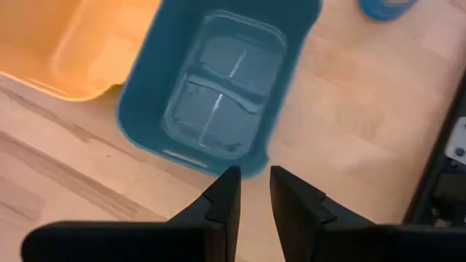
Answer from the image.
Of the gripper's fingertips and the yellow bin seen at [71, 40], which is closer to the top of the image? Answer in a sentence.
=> The yellow bin seen at [71, 40] is closer to the top edge than the gripper's fingertips.
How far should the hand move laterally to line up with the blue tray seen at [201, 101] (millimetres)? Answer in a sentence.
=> To line the gripper up with the blue tray seen at [201, 101], it needs to move 50 mm to the left.
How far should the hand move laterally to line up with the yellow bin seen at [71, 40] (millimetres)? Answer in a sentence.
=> To line the gripper up with the yellow bin seen at [71, 40], it needs to move 217 mm to the left.
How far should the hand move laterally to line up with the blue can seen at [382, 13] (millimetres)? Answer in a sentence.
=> To line the gripper up with the blue can seen at [382, 13], it needs to move 168 mm to the right.
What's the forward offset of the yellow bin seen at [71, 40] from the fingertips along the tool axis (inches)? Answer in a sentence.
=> Projected onto the approach axis, the distance from the fingertips to the yellow bin seen at [71, 40] comes to 8.8 in.
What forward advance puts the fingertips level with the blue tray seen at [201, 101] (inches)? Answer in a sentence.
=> To be level with the blue tray seen at [201, 101], the gripper must still advance 7.3 in.
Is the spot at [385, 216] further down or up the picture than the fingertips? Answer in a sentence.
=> In the picture, the spot at [385, 216] appears further down.
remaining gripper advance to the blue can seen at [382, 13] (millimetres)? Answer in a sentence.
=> Along the gripper's pointing direction, the blue can seen at [382, 13] lies ahead of the fingertips by 217 mm.
